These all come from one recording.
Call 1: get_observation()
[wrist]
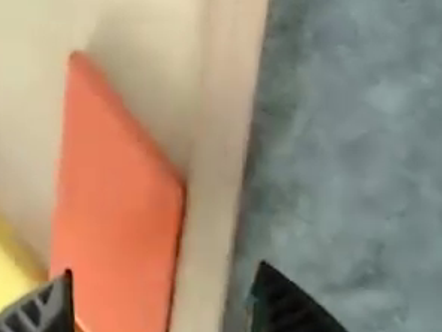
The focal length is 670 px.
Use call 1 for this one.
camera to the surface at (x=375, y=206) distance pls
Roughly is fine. 5 inches.
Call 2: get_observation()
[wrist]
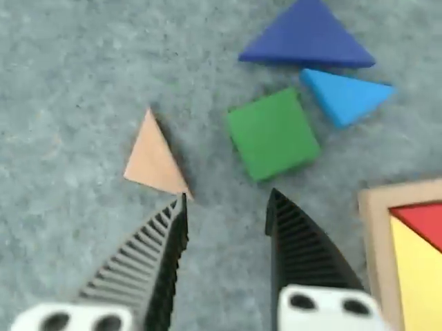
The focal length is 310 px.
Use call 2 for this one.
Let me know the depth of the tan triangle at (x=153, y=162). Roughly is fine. 6 inches.
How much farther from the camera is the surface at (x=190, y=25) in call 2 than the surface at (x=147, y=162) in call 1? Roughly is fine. 1 inch.
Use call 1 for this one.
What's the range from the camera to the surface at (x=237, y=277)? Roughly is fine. 6 inches.
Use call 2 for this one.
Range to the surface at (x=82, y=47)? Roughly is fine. 6 inches.
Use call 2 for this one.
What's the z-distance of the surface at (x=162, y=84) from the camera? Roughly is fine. 6 inches.
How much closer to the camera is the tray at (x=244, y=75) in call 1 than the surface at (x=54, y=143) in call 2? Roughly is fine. 1 inch.
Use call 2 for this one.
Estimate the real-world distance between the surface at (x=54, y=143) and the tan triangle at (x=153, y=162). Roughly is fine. 2 inches.
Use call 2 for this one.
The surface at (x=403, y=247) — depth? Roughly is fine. 6 inches.
